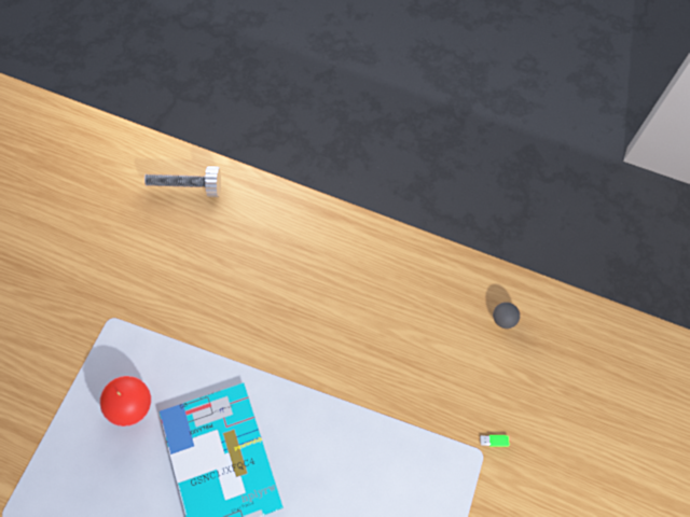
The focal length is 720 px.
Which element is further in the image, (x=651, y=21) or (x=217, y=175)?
(x=651, y=21)

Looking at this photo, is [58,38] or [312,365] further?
[58,38]

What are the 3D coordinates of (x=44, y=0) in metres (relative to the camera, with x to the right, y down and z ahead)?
(-0.899, -0.773, 2.147)

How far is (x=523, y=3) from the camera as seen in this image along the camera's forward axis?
7.216 ft

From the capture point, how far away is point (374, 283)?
3.612 feet

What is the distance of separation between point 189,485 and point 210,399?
11.8 cm

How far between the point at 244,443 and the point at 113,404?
18.0cm

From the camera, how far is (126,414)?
37.28 inches

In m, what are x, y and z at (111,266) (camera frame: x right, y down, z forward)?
(-0.358, 0.012, 1.101)

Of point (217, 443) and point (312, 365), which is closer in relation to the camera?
point (217, 443)

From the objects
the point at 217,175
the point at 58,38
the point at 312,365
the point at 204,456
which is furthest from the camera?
the point at 58,38

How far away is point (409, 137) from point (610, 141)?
1.830ft

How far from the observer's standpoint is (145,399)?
0.963 meters

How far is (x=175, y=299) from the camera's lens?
1.079 meters

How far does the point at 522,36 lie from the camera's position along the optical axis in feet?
7.024

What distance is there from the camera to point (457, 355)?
105.3cm

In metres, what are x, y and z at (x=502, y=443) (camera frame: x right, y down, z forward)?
(0.218, 0.256, 0.991)

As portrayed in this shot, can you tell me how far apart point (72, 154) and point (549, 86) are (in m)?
1.391

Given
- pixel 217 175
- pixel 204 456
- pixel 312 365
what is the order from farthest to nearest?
1. pixel 217 175
2. pixel 312 365
3. pixel 204 456

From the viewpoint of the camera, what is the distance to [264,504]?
3.085 feet

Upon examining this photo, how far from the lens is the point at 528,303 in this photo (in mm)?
1094

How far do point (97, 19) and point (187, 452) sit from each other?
5.224 feet

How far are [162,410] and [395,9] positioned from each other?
158.1 centimetres
